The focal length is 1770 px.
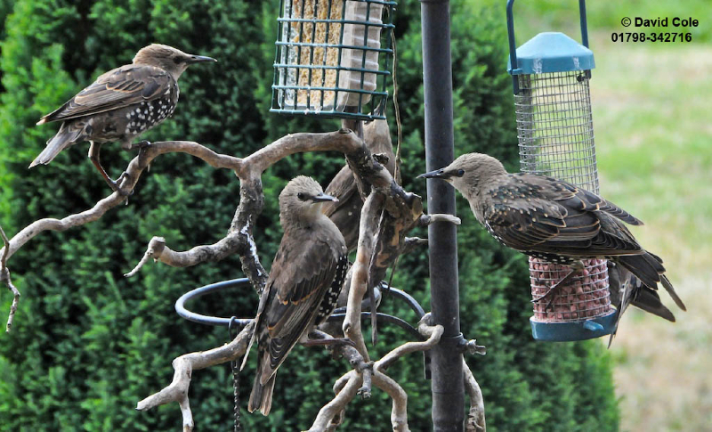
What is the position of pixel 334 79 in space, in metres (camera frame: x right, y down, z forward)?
(-0.07, -0.47, 6.09)

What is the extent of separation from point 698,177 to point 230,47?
10763mm

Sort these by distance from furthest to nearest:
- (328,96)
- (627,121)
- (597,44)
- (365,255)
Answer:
(597,44) > (627,121) > (328,96) > (365,255)

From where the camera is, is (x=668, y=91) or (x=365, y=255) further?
(x=668, y=91)

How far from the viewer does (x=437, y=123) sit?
5.50 metres

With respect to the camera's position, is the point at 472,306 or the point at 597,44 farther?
the point at 597,44

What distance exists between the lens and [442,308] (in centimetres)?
566

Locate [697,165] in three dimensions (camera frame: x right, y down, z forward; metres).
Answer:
(3.59, -0.53, 18.64)

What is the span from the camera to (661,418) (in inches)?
481

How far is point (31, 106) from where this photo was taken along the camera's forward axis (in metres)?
7.91

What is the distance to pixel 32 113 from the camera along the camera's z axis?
7852mm

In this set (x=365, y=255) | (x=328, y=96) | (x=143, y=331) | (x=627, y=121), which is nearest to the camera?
(x=365, y=255)

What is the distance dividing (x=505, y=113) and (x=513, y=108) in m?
0.04

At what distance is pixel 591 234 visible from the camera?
21.9 ft

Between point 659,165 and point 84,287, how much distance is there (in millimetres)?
11692

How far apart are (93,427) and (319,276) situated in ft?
7.82

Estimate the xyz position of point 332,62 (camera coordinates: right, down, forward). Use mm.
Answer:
(-80, -521, 6027)

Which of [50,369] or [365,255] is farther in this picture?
[50,369]

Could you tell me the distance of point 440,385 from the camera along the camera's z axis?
567 centimetres

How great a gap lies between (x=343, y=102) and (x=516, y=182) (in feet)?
3.86

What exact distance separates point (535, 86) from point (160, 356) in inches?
78.1

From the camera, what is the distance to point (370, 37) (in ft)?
20.0

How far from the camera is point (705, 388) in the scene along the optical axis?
1275cm
